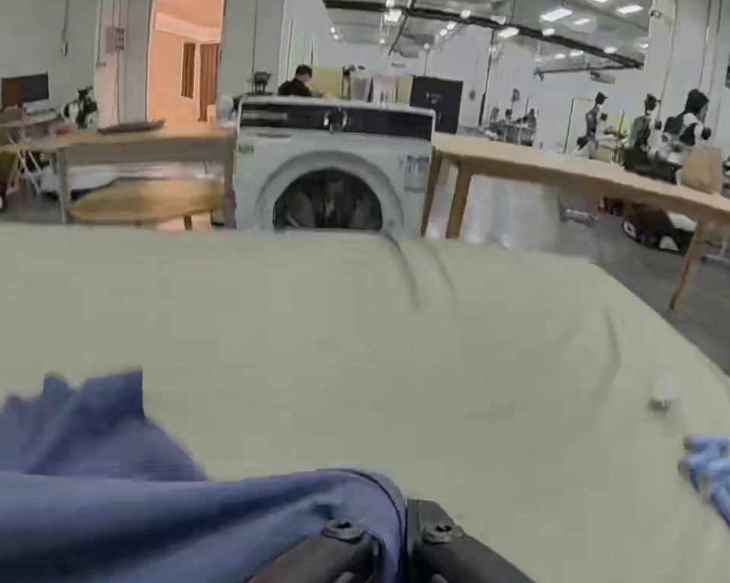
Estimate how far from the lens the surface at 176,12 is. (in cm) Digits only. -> 531.1
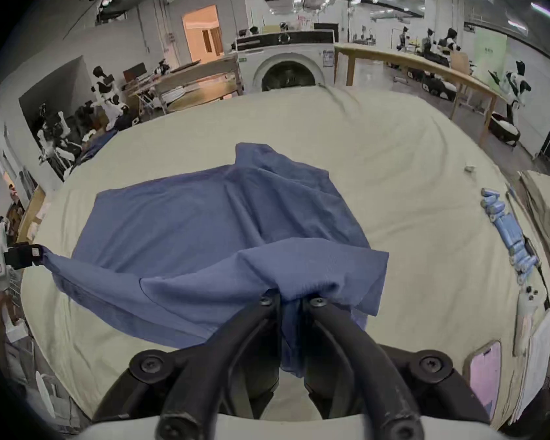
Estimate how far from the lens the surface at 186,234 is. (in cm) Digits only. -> 26.6
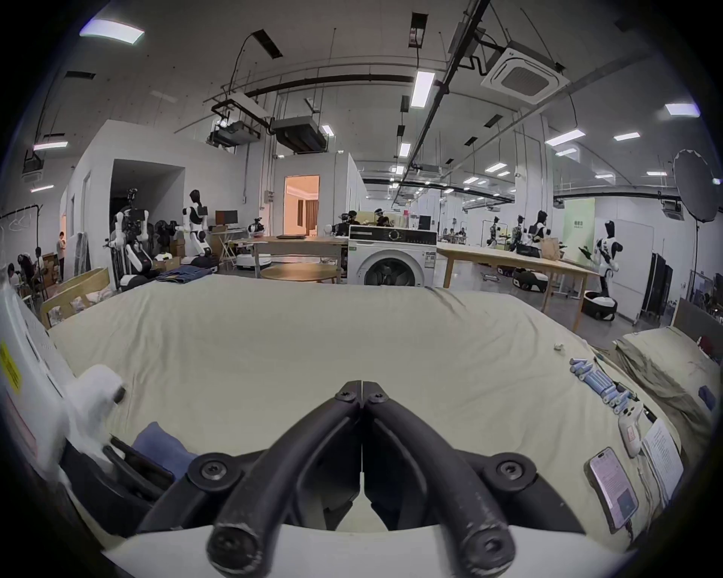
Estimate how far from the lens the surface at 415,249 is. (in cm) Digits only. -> 134.4
